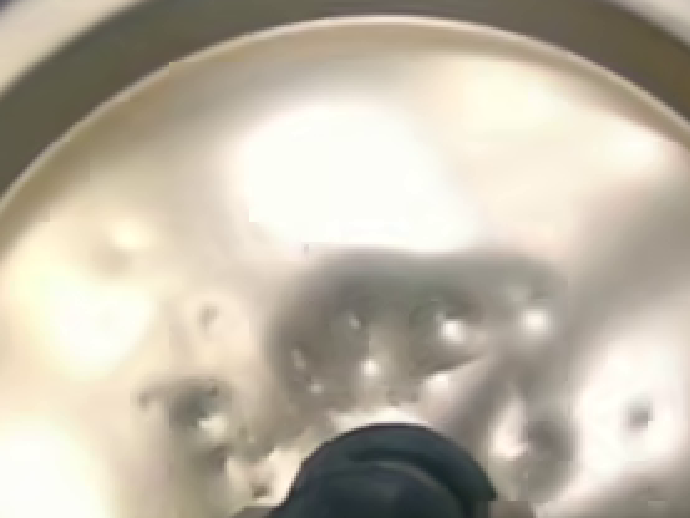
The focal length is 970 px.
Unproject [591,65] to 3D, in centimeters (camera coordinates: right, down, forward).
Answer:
(3.8, -3.0, 14.9)

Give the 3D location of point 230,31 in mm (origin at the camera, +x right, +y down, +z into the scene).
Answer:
(-17, -34, 155)

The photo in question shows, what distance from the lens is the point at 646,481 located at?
5.52 inches

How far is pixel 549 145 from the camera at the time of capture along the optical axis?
14.9cm

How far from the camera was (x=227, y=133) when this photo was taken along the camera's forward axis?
0.511 feet

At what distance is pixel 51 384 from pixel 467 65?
8.1 centimetres

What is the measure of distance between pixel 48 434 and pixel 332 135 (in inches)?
2.49

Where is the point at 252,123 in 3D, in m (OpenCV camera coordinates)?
(-0.014, -0.021, 0.155)

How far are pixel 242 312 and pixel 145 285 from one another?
16mm

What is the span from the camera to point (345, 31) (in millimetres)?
154

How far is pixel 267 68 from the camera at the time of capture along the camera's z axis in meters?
0.155

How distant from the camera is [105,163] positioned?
158 millimetres

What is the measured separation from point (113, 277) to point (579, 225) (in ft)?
0.236

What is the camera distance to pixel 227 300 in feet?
0.503

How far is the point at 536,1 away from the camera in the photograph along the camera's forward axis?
145 mm

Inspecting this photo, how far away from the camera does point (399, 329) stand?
0.148 m

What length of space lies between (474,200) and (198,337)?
47 millimetres

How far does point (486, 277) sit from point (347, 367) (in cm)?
2.5
